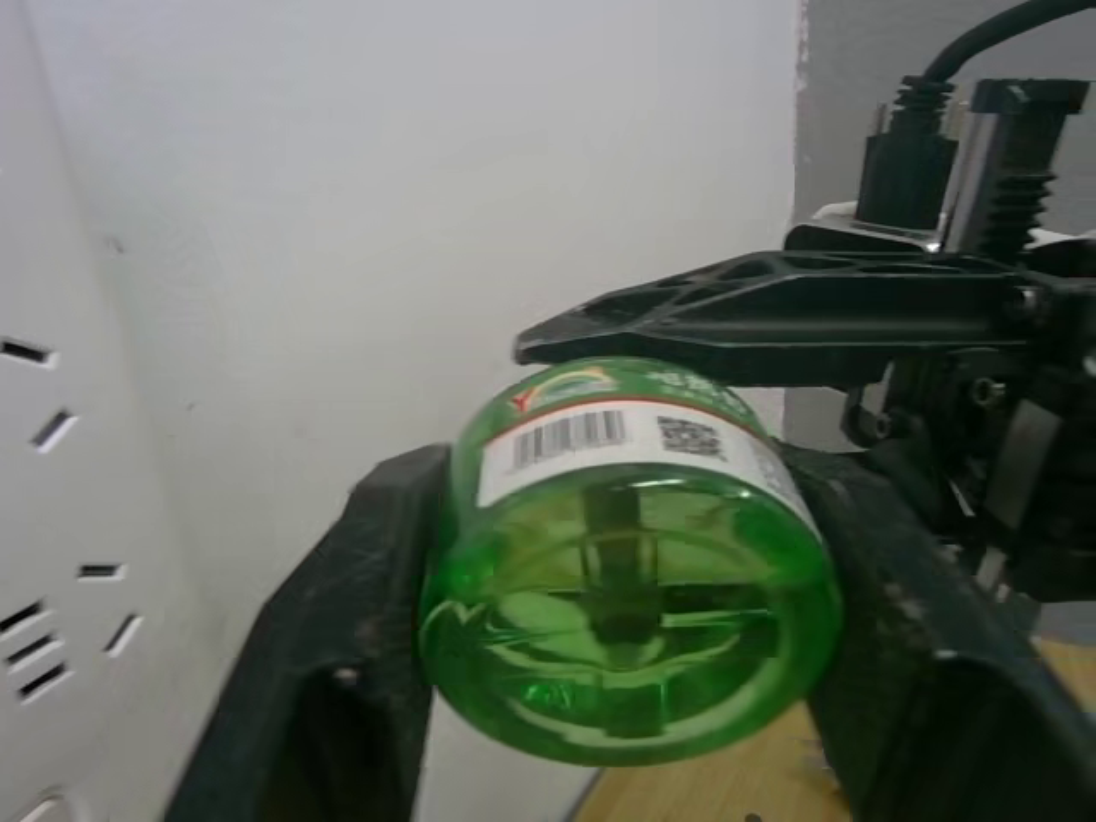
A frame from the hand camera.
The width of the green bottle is 4.0 cm.
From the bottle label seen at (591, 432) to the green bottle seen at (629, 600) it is 1.8 cm.
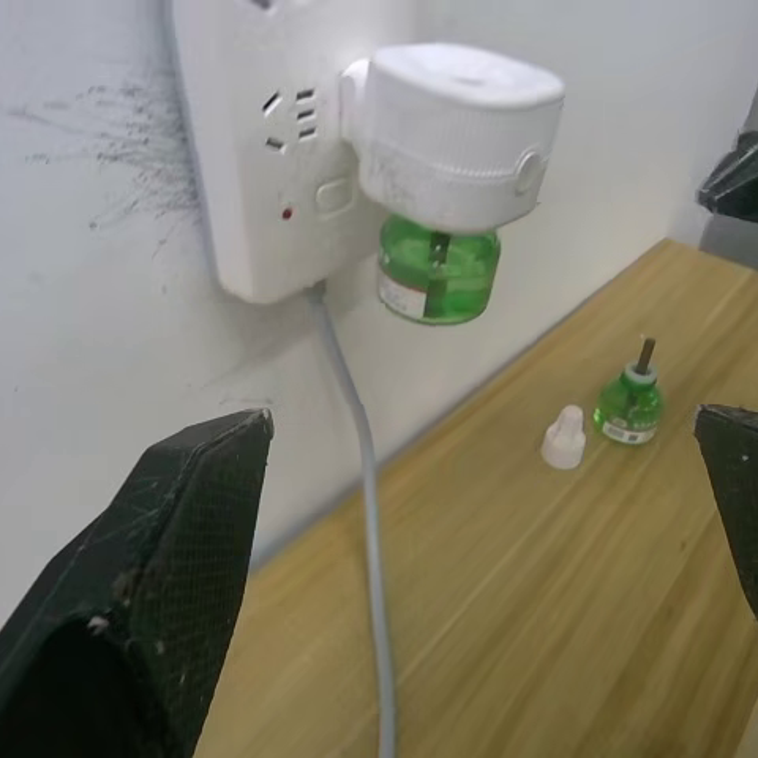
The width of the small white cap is 2.4 cm.
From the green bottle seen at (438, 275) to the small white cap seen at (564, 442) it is 21.4 cm.
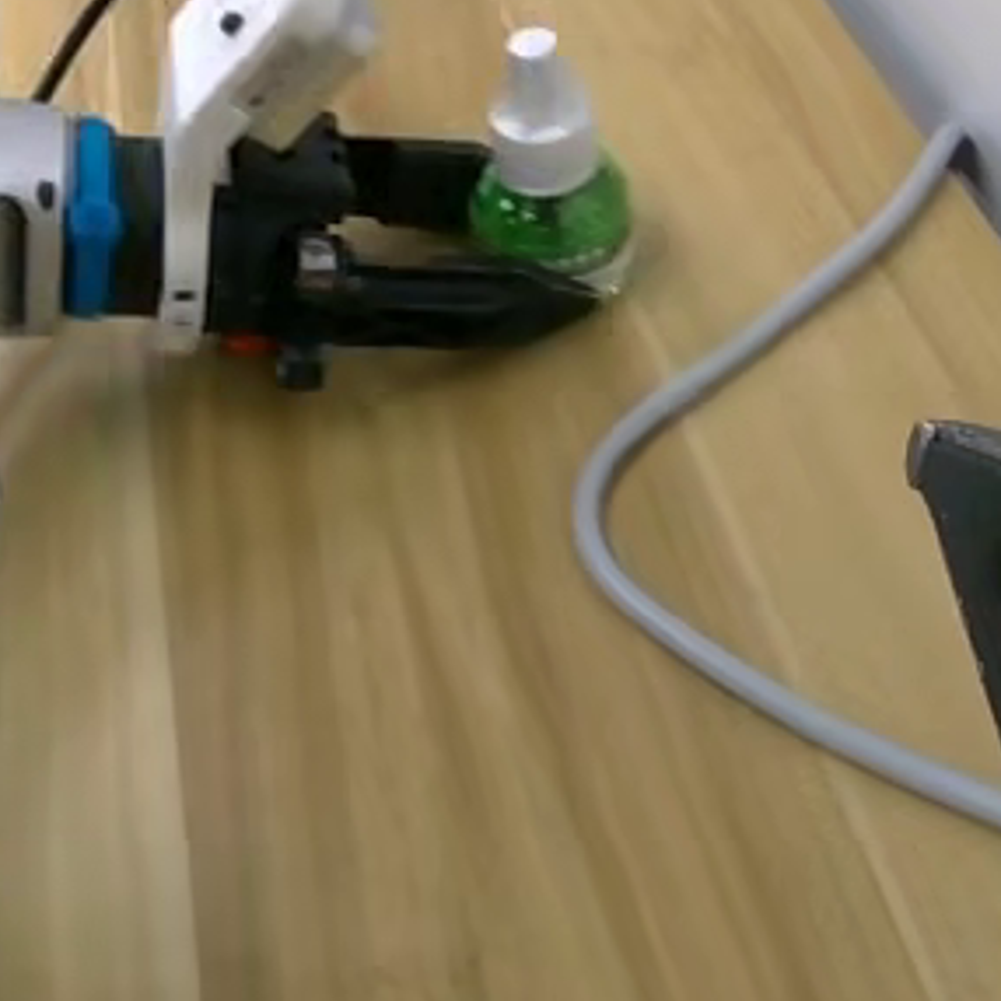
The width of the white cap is 2.7 cm.
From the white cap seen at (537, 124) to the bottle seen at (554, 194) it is 2.3 cm.
